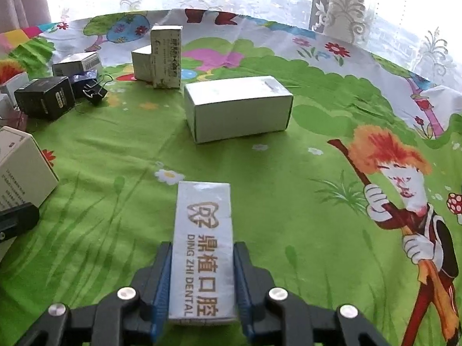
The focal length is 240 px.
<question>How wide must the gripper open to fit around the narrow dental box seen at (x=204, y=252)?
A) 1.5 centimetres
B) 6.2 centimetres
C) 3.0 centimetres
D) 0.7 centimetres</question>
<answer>C</answer>
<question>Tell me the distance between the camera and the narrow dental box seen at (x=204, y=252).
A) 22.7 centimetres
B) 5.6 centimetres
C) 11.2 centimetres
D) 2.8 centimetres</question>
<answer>C</answer>
